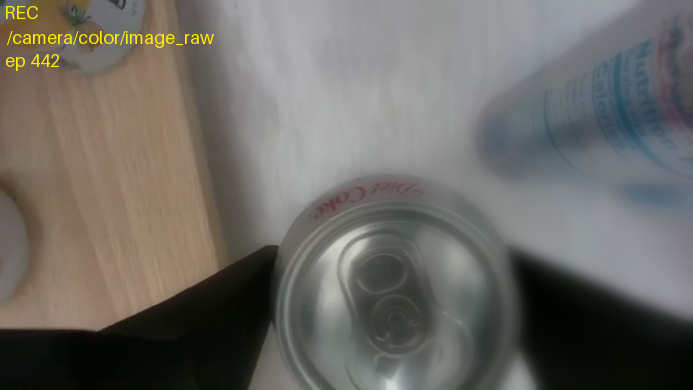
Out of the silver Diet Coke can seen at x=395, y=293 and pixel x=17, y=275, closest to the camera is the silver Diet Coke can seen at x=395, y=293.
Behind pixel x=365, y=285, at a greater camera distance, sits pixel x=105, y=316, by 8.0 centimetres.
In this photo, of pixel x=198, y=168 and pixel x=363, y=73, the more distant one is pixel x=363, y=73.
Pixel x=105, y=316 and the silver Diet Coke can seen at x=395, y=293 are 15.3 centimetres apart.
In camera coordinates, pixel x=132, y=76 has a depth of 15.6 centimetres.
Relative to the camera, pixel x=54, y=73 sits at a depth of 15.8 centimetres.
